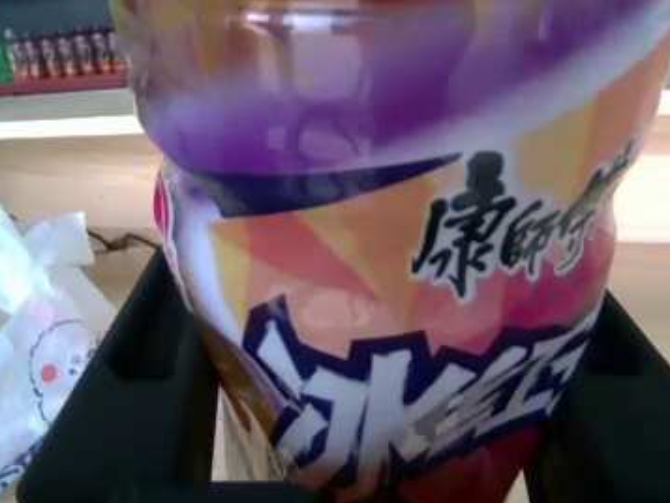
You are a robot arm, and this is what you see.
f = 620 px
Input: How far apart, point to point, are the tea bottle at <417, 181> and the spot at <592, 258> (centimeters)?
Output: Approx. 2.7 cm.
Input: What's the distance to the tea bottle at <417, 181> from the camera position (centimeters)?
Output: Approx. 6.0 cm.
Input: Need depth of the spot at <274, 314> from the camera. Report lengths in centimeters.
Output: Approx. 7.1 cm.
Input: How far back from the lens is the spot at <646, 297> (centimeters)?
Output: Approx. 52.0 cm.
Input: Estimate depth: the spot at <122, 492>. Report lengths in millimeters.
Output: Approx. 66 mm.
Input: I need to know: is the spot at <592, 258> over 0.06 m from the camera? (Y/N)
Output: Y.
